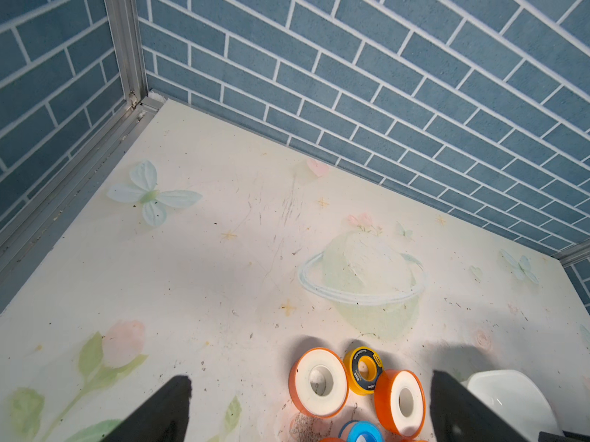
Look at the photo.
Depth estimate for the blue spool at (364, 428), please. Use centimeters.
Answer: Approximately 29.9 cm
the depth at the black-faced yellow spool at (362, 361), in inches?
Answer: Approximately 14.1 in
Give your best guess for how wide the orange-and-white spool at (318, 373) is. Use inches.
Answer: Approximately 3.0 in
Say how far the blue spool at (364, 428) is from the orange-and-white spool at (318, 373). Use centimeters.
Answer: Approximately 7.9 cm
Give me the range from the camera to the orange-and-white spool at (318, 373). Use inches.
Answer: Approximately 13.0 in
